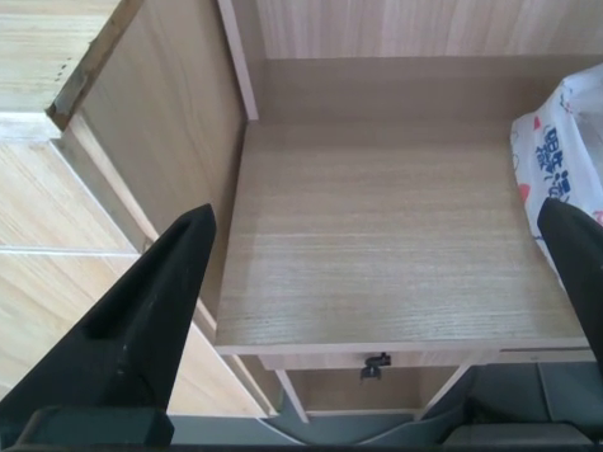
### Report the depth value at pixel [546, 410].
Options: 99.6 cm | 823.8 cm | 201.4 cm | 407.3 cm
99.6 cm

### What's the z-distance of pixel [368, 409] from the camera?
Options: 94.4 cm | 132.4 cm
94.4 cm

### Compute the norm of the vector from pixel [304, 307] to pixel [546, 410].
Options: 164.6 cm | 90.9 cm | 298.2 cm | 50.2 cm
90.9 cm

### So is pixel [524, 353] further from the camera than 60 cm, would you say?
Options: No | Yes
No

